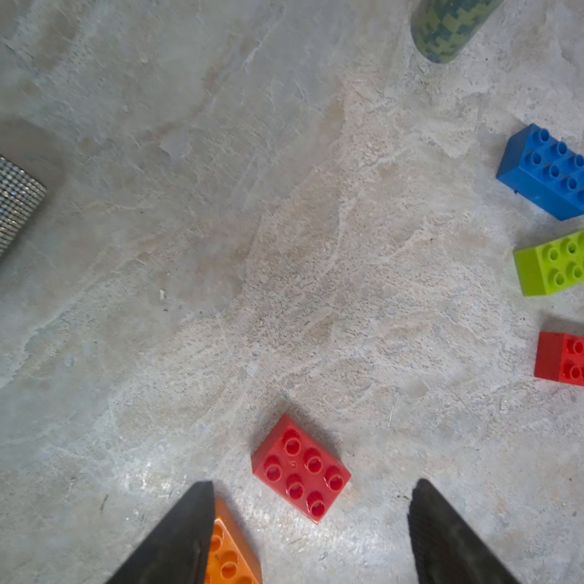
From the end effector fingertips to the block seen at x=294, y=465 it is 8.6 cm.
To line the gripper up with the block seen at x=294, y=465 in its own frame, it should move 1.0 cm left and 6.2 cm down.
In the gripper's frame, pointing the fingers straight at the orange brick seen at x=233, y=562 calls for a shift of 4.1 cm left and 9.8 cm down.
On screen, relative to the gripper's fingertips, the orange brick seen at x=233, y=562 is lower.
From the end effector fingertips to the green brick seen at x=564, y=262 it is 22.2 cm.
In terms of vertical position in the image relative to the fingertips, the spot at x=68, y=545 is further down.
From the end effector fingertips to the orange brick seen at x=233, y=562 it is 11.0 cm.
